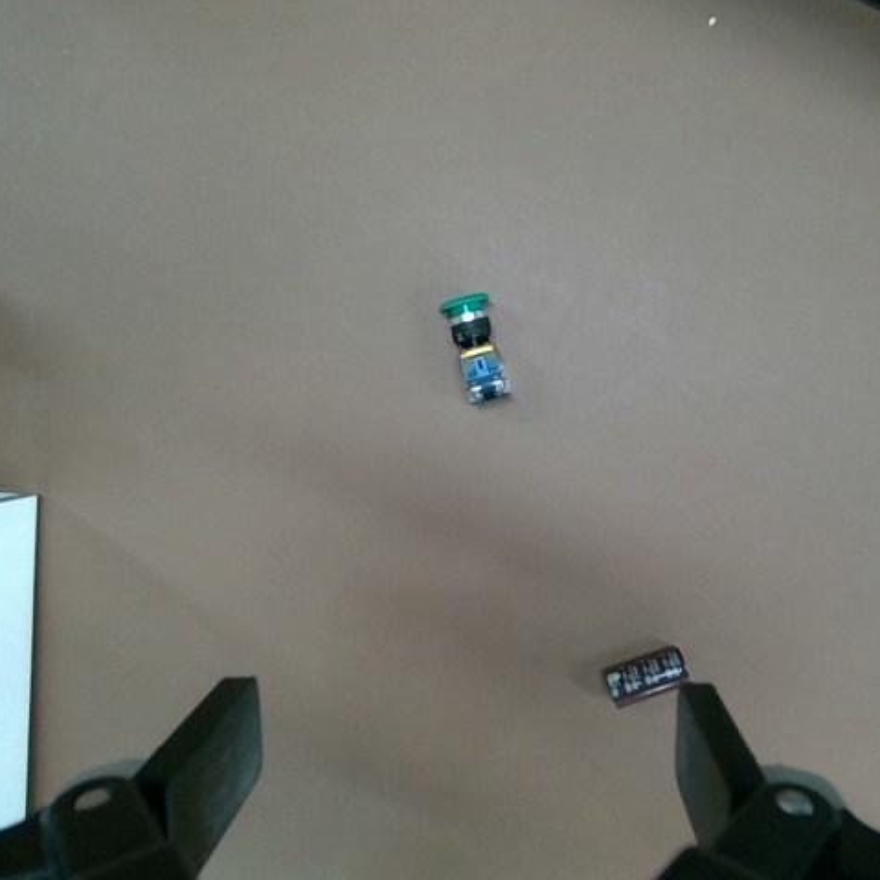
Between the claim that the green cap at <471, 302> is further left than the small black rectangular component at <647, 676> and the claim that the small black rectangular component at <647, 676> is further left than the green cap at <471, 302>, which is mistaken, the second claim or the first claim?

the second claim

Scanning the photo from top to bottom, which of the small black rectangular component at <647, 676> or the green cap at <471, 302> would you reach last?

the small black rectangular component

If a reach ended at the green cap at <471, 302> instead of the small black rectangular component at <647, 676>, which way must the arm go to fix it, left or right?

right

